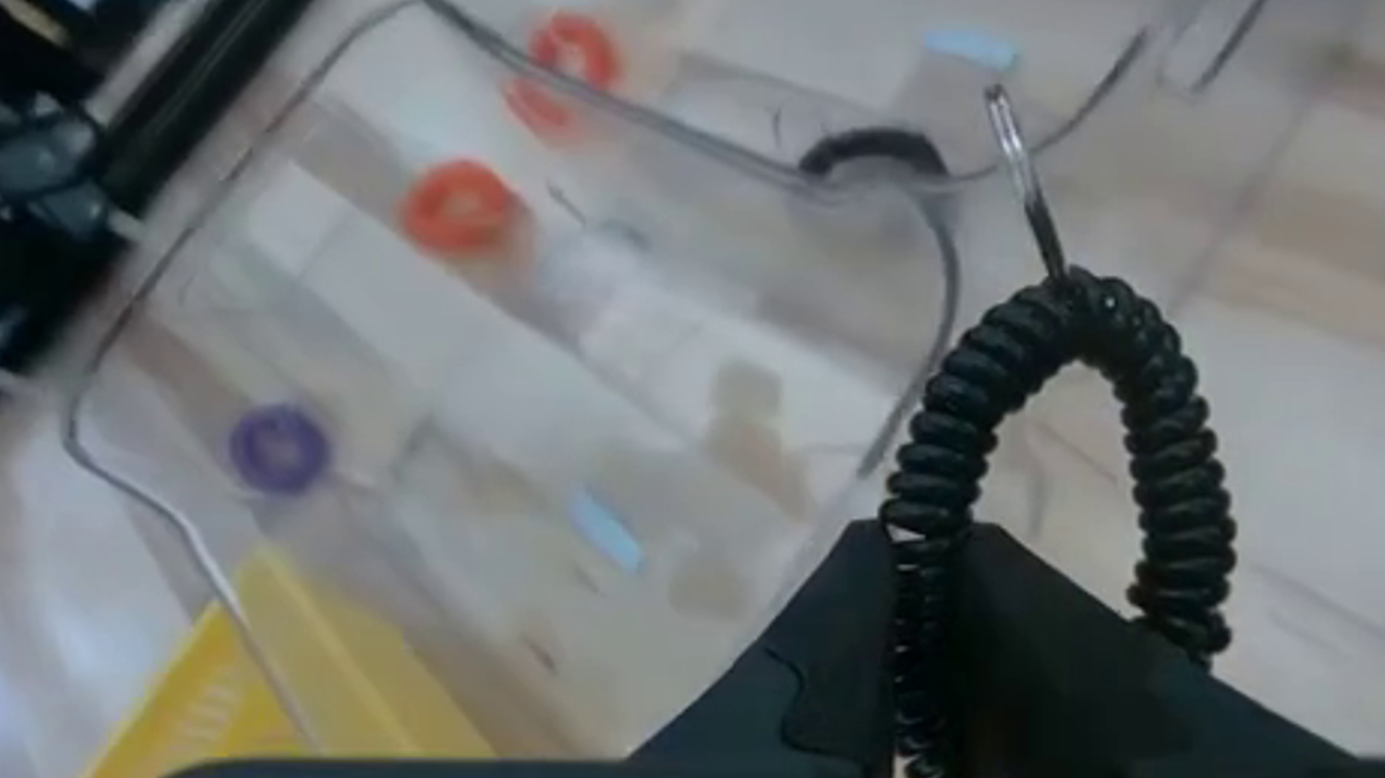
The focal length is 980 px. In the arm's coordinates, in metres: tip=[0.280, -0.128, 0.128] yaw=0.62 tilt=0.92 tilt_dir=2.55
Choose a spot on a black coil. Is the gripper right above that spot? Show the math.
Black coil: pixel (1074, 319)
Going straight down, the gripper lands at: (1138, 737)
Error right in the image ≈ 0.021 m (measured parallel to the ground, though from here the point appears left of the landing spot)
Error up in the image ≈ 0.019 m
Image right, in the arm's axes = (cos(yaw), sin(yaw)) = (cos(0.62), sin(0.62)) = (0.814, 0.581)
Image up, in the arm's axes = (-sin(yaw), cos(yaw)) = (-0.581, 0.814)
Move = error right × image right + error up × image up = 0.021 × (0.814, 0.581) + 0.019 × (-0.581, 0.814) = (0.006, 0.028) m
New position = tip + move = (0.280, -0.128) + (0.006, 0.028) = (0.286, -0.100) m
Length of the move = √(0.006² + 0.028²) = 0.029 m
Lined up (within 0.02 m)? 0.029 ≥ 0.02, so no
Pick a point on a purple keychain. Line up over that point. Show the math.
Purple keychain: pixel (277, 449)
Going straight down, the gripper lands at: (1138, 737)
Error right in the image ≈ -0.335 m
Error up in the image ≈ 0.135 m
Image right, in the arm's axes = (cos(yaw), sin(yaw)) = (cos(0.62), sin(0.62)) = (0.814, 0.581)
Image up, in the arm's axes = (-sin(yaw), cos(yaw)) = (-0.581, 0.814)
Move = error right × image right + error up × image up = -0.335 × (0.814, 0.581) + 0.135 × (-0.581, 0.814) = (-0.351, -0.085) m
New position = tip + move = (0.280, -0.128) + (-0.351, -0.085) = (-0.071, -0.213) m
Length of the move = √((-0.351)² + (-0.085)²) = 0.361 m
Already lined up (within 0.02 m)? 0.361 ≥ 0.02, so no
